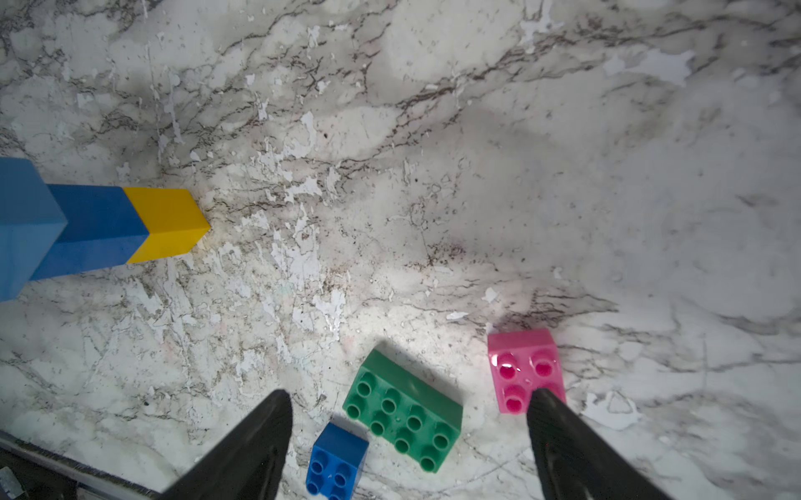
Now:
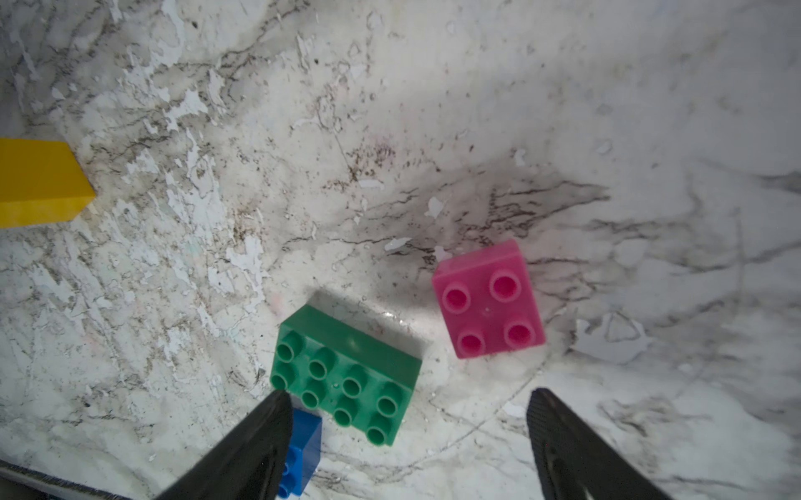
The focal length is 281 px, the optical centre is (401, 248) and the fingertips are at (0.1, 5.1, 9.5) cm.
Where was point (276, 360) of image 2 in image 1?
[353, 393]
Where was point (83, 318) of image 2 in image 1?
[165, 329]
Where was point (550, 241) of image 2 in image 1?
[573, 333]
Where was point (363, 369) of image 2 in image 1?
[422, 409]
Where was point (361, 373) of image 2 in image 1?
[421, 412]
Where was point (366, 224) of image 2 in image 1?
[435, 298]
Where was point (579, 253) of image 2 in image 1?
[593, 346]
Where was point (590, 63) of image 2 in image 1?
[612, 222]
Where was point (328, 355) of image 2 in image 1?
[396, 395]
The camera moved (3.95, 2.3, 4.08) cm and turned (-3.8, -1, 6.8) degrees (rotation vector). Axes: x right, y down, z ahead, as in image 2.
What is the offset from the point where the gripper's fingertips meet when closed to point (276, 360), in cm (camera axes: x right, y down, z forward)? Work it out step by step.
In image 1: (353, 393)
Lens distortion: small
Corrected for the turn = (353, 393) rotated by (3.8, 1, -6.8) degrees = (375, 374)
Shift in x = 375 − 276 = 99 px
Pixels from centre = 375 − 401 = -26 px
Depth = (focal length × move right − pixels from centre × move ahead) ÷ shift = (281 × 3.95 − (-26) × 4.08) ÷ 99 = (1109.95 − (-106.08)) ÷ 99 = 1216.03 ÷ 99 = 12.3 cm
Right of the camera ≈ -5.5 cm
Down from the camera ≈ 4.6 cm
From the fingertips = (right, down, depth) − fingertips = (-5.5, 4.6, 12.3) − (0.1, 5.1, 9.5) = (-5.6, -0.5, 2.8) cm
Between the fingers? no
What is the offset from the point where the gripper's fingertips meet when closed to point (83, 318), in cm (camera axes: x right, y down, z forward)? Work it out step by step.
In image 1: (165, 329)
Lens distortion: small
Corrected for the turn = (165, 329) rotated by (3.8, 1, -6.8) degrees = (187, 334)
Shift in x = 187 − 83 = 104 px
Pixels from centre = 187 − 401 = -214 px
Depth = (focal length × move right − pixels from centre × move ahead) ÷ shift = (281 × 3.95 − (-214) × 4.08) ÷ 104 = (1109.95 − (-873.12)) ÷ 104 = 1983.07 ÷ 104 = 19.1 cm
Right of the camera ≈ -21.7 cm
Down from the camera ≈ 4.4 cm
From the fingertips = (right, down, depth) − fingertips = (-21.7, 4.4, 19.1) − (0.1, 5.1, 9.5) = (-21.8, -0.7, 9.6) cm
Between the fingers? no
